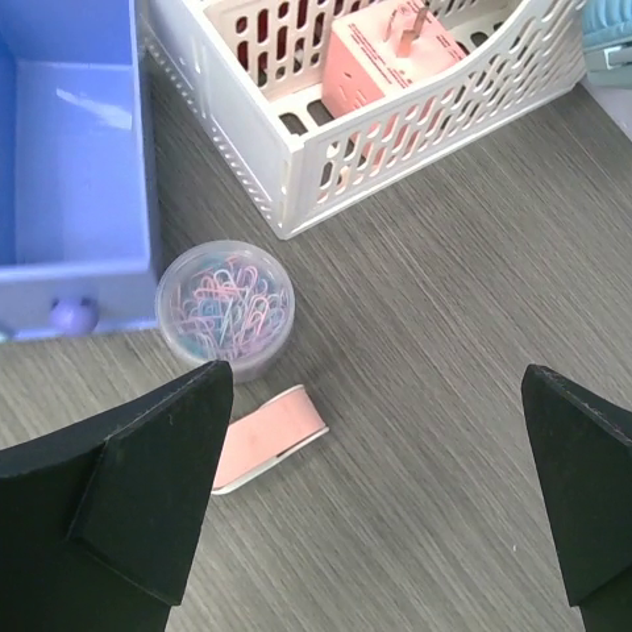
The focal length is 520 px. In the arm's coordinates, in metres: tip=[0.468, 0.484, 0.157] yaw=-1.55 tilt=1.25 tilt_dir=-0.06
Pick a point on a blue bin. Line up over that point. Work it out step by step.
Blue bin: at (58, 196)
Spot straight below the gripper: (326, 432)
Error right in the image ≈ -0.148 m
Error up in the image ≈ 0.122 m
Image right, in the arm's axes = (cos(yaw), sin(yaw)) = (cos(-1.55), sin(-1.55)) = (0.021, -1.000)
Image up, in the arm's axes = (-sin(yaw), cos(yaw)) = (1.000, 0.021)
Move = error right × image right + error up × image up = -0.148 × (0.021, -1.000) + 0.122 × (1.000, 0.021) = (0.119, 0.151) m
Target = tip + move = (0.468, 0.484) + (0.119, 0.151) = (0.587, 0.635) m
Length of the move = √(0.119² + 0.151²) = 0.192 m
Lined up before moving (within 0.02 m)? 0.192 ≥ 0.02, so no
